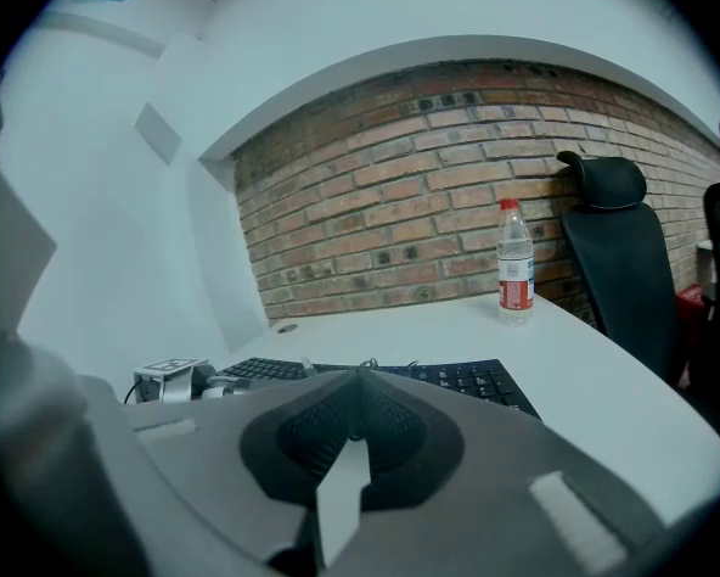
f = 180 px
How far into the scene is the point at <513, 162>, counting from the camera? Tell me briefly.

The depth is 37 centimeters.

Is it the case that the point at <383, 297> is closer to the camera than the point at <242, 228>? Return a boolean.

True

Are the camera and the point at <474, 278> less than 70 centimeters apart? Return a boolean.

True

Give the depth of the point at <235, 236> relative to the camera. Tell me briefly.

Depth: 65 centimeters.

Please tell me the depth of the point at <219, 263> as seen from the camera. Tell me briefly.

58 centimeters, roughly.

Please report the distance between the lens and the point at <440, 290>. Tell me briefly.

The point at <440, 290> sits about 52 centimeters away.

